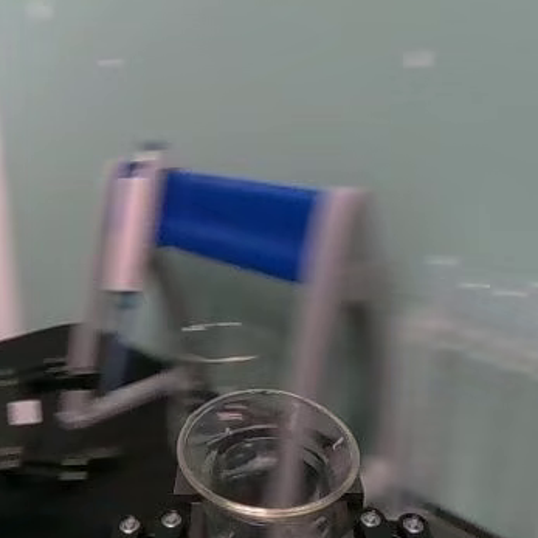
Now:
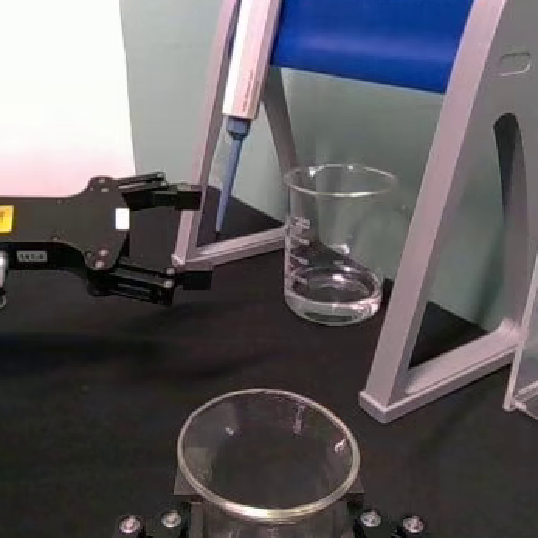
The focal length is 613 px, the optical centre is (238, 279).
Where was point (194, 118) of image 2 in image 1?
[78, 262]
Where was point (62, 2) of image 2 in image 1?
out of view
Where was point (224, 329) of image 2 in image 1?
[125, 490]
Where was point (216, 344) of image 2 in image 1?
[119, 509]
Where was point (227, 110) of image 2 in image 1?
[117, 285]
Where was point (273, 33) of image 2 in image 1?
[156, 217]
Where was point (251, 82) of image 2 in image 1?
[139, 260]
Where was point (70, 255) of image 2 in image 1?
out of view
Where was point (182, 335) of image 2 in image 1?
[85, 502]
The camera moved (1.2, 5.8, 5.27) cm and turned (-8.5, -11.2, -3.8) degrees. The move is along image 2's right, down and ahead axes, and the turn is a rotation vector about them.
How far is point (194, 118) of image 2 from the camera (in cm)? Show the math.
In image 1: (78, 262)
Lens distortion: small
Without the rotation = (78, 262) rotated by (8.5, 11.2, 3.8) degrees = (204, 165)
Shift in y = 165 - 118 = 47 px
Pixels from centre = 165 - 279 = -114 px
Depth = (focal length * move down - pixels from centre * move ahead) / shift = (613 * 5.8 - (-114) * 5.27) / 47 = (3555.4 - (-600.78)) / 47 = 4156.18 / 47 = 88.4 cm
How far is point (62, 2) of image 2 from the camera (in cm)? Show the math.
In image 1: out of view, so can't triangulate
Depth ≈ 96.3 cm
